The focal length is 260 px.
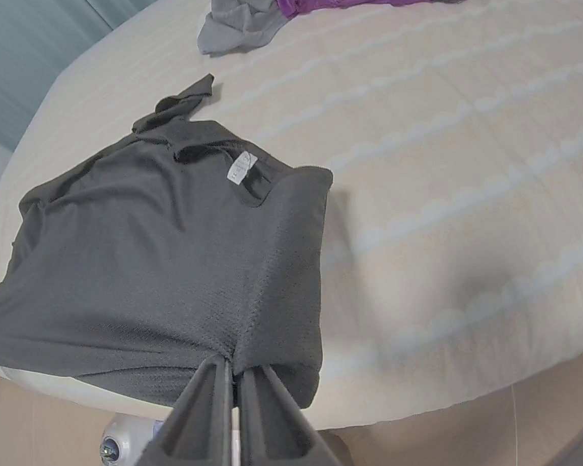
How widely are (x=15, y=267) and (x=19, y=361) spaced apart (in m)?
0.206

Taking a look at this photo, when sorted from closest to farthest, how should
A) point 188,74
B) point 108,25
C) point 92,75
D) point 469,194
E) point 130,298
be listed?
point 469,194
point 130,298
point 188,74
point 92,75
point 108,25

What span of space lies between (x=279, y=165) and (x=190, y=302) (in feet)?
0.475

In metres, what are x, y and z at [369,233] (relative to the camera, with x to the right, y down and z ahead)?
(0.059, 0.000, 0.202)

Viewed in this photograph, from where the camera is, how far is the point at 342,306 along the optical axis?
18.6cm

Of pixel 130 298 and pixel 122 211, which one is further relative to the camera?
pixel 122 211

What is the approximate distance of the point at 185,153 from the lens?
26.5 cm

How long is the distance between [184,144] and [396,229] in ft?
0.701

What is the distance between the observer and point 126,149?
1.035 feet

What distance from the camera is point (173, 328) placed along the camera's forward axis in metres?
0.185

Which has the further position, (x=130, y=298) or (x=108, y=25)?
(x=108, y=25)

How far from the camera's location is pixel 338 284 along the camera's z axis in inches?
7.59

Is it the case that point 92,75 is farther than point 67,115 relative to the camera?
Yes

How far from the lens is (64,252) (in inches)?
11.06

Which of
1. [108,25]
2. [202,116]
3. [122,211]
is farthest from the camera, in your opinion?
[108,25]

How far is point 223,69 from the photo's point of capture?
352 millimetres

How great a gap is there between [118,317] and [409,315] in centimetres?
23.7

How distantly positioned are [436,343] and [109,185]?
0.396 meters

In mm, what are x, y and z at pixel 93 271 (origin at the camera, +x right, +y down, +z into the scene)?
(-226, 47, 247)

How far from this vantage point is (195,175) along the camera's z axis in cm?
26.7

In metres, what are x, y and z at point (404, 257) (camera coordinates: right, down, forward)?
(0.081, 0.018, 0.188)

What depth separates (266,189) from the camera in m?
0.236

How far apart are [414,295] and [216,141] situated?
0.226 meters
